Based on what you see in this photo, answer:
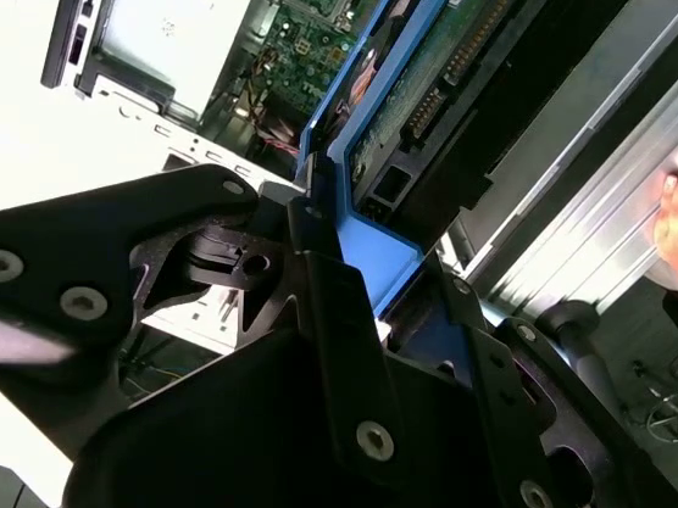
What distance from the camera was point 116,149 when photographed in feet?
1.67

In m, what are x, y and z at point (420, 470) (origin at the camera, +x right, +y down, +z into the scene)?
(0.012, 0.033, 0.074)

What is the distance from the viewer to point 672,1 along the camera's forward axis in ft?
1.00

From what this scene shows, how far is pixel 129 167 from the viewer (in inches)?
20.49

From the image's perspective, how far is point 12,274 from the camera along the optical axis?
0.07 metres

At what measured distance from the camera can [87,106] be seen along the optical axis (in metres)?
0.31

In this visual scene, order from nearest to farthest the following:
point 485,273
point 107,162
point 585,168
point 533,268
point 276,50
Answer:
point 585,168, point 485,273, point 276,50, point 107,162, point 533,268

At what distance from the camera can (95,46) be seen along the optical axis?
11.89 inches

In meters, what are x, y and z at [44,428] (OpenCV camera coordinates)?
(-0.038, 0.022, 0.061)

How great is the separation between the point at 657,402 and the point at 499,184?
1784mm

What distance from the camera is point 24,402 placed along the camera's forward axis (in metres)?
0.06

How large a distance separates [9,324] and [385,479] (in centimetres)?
5.3

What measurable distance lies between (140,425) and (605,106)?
1.140ft

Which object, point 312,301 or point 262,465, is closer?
point 262,465

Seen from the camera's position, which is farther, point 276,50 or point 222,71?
point 276,50

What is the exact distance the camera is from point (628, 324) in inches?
65.51

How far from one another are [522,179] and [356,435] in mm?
350

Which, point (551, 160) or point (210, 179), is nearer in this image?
point (210, 179)

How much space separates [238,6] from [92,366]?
0.29m

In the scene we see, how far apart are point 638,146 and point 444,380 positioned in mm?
523

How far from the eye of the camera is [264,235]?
11.2cm

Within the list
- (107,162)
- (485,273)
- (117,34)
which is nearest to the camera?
(117,34)

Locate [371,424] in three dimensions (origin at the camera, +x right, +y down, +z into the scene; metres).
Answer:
(0.005, 0.025, 0.071)
